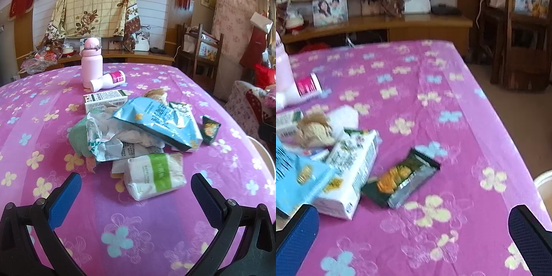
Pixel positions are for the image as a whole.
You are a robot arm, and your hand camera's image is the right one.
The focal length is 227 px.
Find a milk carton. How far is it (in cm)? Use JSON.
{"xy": [353, 176], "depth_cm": 23.7}
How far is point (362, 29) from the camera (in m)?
1.288
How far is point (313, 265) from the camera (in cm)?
19.2
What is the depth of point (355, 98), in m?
0.439
